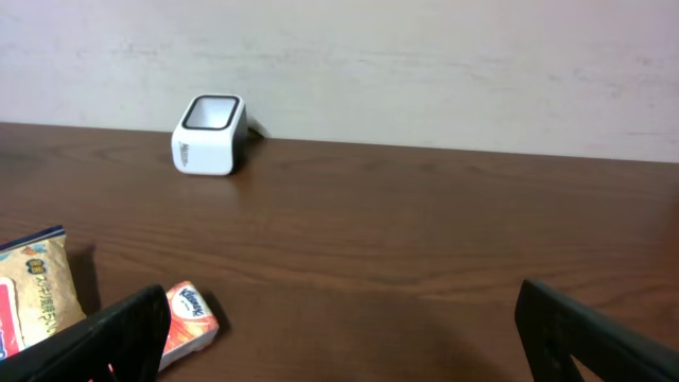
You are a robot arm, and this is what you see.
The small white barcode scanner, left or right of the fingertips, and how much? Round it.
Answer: Left: 7 inches.
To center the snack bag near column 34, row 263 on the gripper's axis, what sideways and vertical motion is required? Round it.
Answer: Left: 10 inches, down: 4 inches.
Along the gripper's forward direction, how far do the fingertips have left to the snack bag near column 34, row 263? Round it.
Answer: 6 inches.
